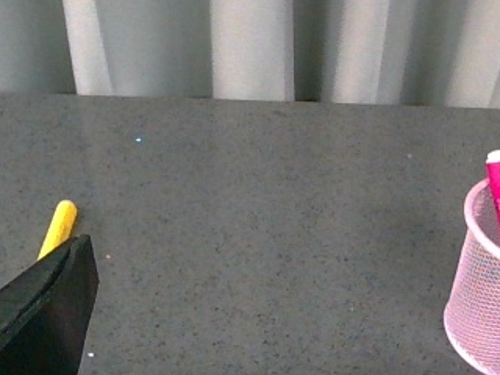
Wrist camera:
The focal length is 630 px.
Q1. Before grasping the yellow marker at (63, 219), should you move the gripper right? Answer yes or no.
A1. No

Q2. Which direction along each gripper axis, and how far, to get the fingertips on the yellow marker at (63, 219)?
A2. 173 mm to the left / 220 mm down / 292 mm forward

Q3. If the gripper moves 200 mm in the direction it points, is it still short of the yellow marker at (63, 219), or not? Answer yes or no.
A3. Yes

